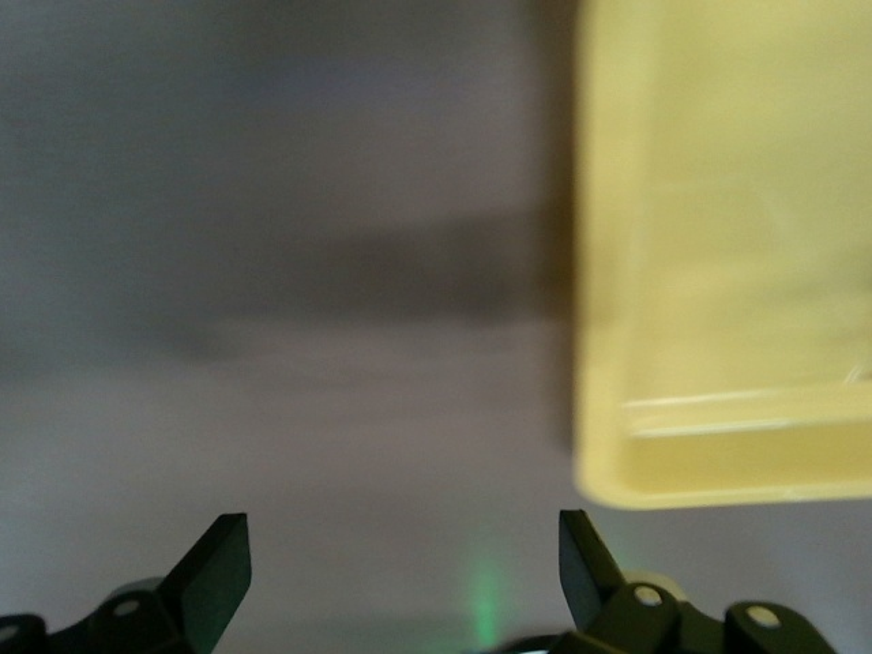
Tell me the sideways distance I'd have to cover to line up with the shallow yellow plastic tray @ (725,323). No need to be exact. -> It's 13 centimetres right.
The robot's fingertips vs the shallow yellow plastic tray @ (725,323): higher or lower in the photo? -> The robot's fingertips are lower in the photo.
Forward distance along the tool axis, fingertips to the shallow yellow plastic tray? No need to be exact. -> Estimated 5 centimetres.
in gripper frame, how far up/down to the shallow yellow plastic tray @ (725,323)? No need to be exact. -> The gripper should go 6 centimetres up.
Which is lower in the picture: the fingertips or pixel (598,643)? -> Pixel (598,643) is lower in the picture.
